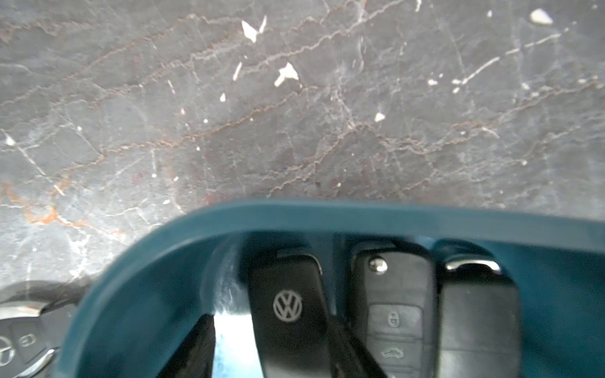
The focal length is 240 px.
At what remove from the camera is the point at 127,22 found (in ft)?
0.335

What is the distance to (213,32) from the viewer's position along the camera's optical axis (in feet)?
0.347

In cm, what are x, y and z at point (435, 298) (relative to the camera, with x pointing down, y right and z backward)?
(4.0, 5.2, -10.4)

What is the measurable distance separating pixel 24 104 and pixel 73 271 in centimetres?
8.0

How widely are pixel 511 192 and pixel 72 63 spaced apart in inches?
8.34

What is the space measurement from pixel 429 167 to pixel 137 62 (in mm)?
143

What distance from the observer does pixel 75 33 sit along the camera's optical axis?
0.100m

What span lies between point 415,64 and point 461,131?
0.035 meters

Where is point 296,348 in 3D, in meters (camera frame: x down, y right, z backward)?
(0.060, -0.003, -0.099)

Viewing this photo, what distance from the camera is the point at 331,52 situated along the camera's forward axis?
111mm

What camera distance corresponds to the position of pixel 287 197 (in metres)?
0.115

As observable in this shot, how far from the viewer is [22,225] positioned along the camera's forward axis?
0.106 m

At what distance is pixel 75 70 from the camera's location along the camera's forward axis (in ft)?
0.334

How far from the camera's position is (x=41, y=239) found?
0.107 m

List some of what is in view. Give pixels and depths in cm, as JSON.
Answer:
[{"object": "key", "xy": [289, 307], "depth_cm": 9.8}, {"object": "buttoned fob", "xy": [395, 318], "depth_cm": 10.3}]
